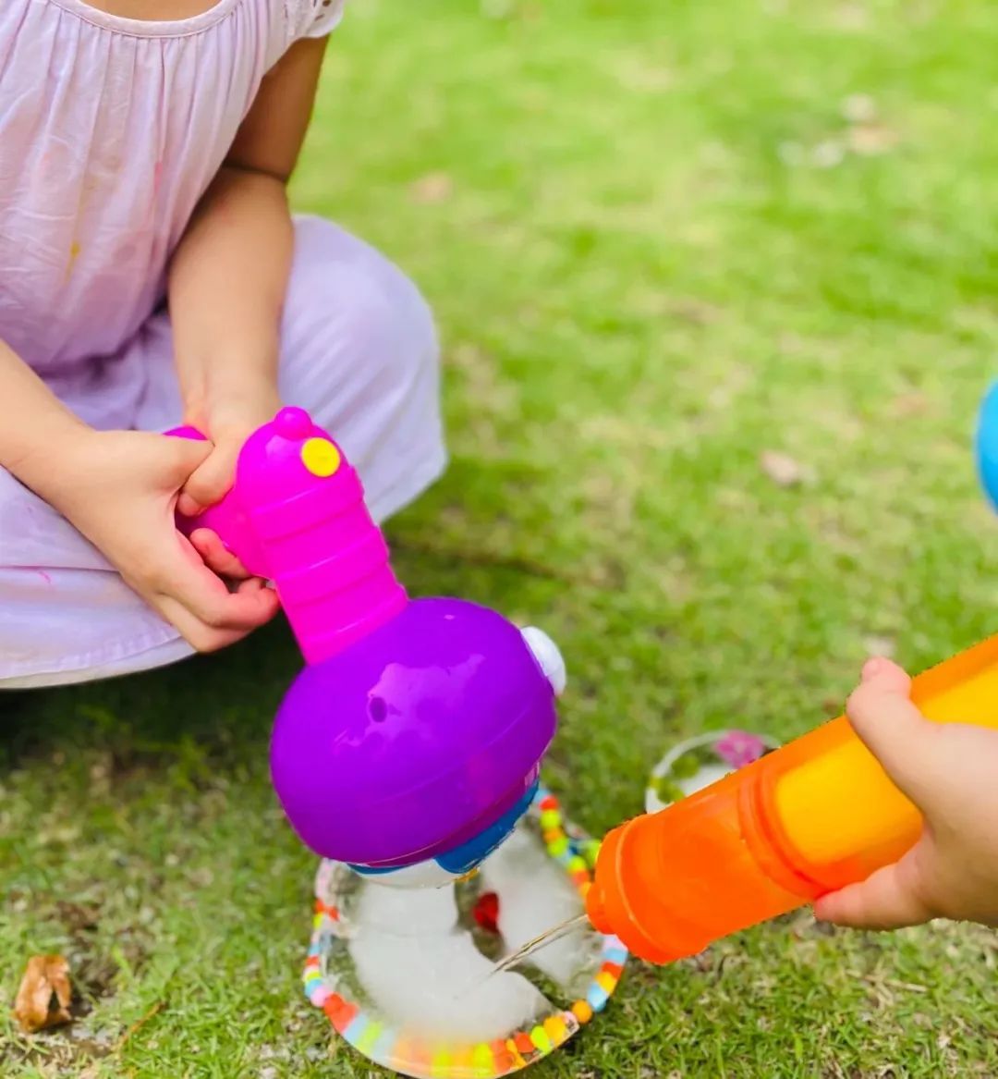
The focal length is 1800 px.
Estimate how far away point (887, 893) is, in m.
0.573
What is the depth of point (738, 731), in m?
0.817
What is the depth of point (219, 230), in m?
0.758
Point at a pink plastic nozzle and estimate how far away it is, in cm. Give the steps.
Position in the image: (308, 533)
Endpoints: (253, 432), (359, 637)
Size in the image = sqrt((359 - 253)**2 + (637 - 432)**2) = 231 px
True size ~ 8.0 cm
Depth = focal length * true size / size in the image = 1800 * 8.0 / 231 = 62.3 cm
